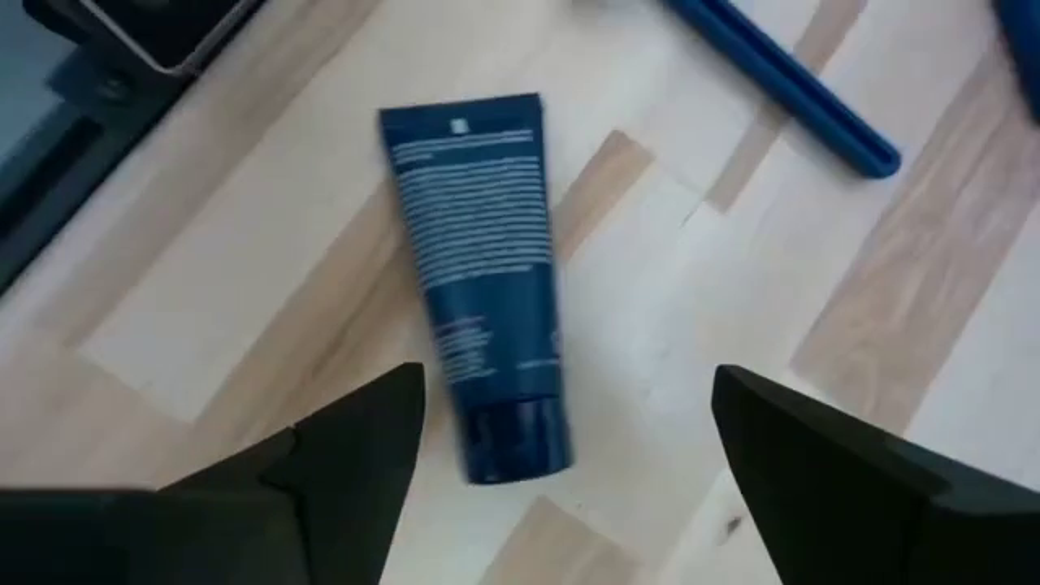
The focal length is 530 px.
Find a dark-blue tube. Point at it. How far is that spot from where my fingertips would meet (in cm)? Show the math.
Where the fingertips would meet: pixel (572, 384), depth: about 10.9 cm
Dark-blue tube: pixel (463, 147), depth: about 13.5 cm
Ahead = object depth - fingertip depth = 13.5 - 10.9 = 2.6 cm
Right of the fingertips: about -2.5 cm
Down from the fingertips: about -5.6 cm
Distance = sqrt(ahead^2 + right^2 + down^2) = sqrt(2.6^2 + (-2.5)^2 + (-5.6)^2) = 6.7 cm
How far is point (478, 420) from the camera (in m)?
0.126
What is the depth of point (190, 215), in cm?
13.3
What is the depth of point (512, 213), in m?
0.136
